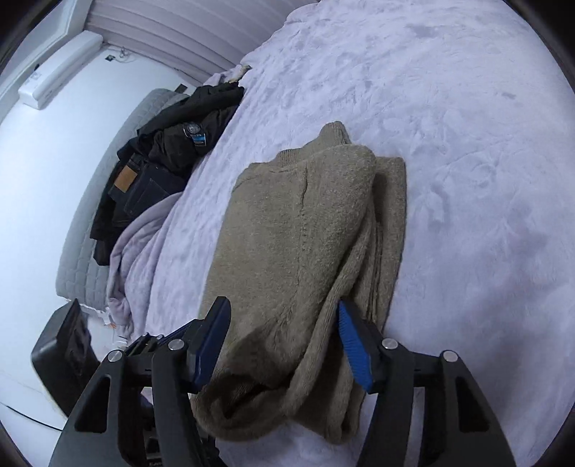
The range from the camera to point 343,315 is eleven centimetres.
Point 164,229 has a depth from the camera of sixty-six centimetres.
Of point 121,156 and point 425,255, the one with the larger depth is point 121,156.
By my estimate, point 155,202 is sixty-eight centimetres from the camera.
In the depth comparison of point 169,166 and point 290,285, the closer one is point 290,285.
